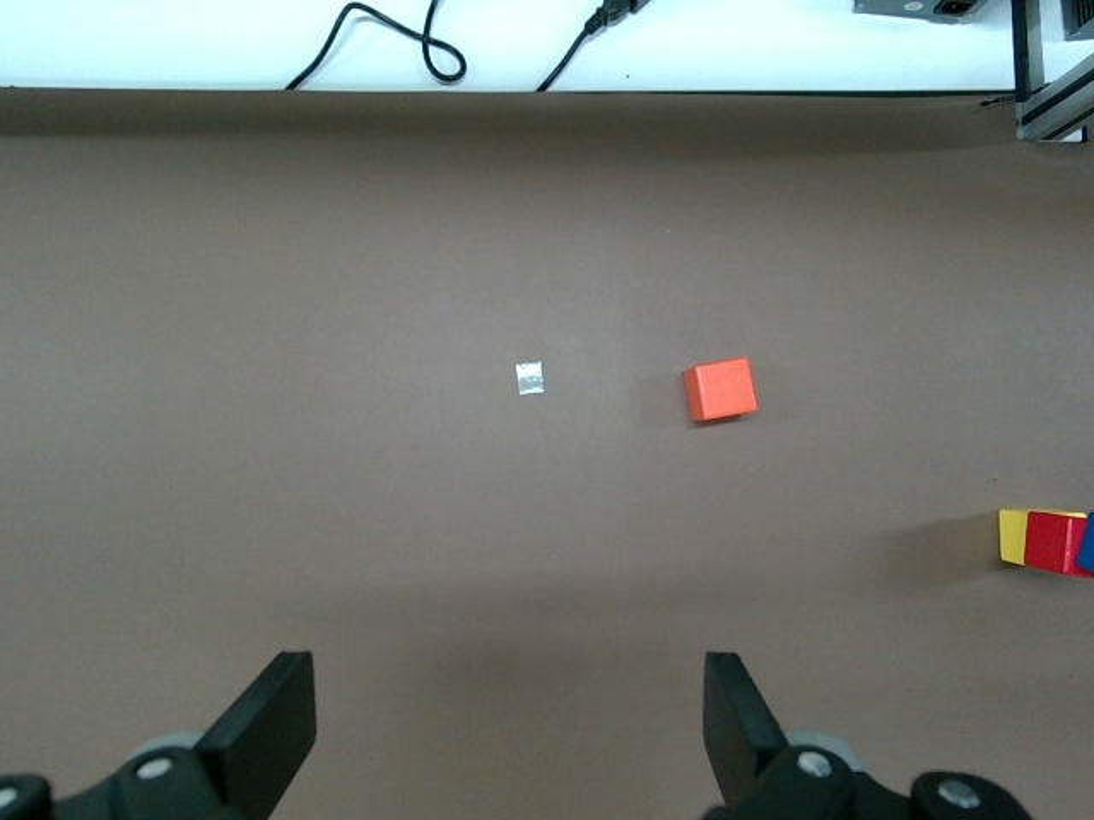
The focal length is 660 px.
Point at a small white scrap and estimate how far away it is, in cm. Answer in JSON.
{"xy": [530, 374], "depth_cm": 63.2}
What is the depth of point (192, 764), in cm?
10.5
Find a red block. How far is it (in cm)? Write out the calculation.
Location: (1053, 537)
Edge pixels: (1057, 572), (1064, 516)
Size in pixels = √((1064 − 1057)² + (572 − 516)²) = 56 px
Real size ≈ 4.9 cm
Distance from the camera = focal length × real size ÷ size in pixels = 660 × 4.9 ÷ 56 = 57.8 cm
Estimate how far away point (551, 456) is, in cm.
63.0
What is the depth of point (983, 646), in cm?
63.6
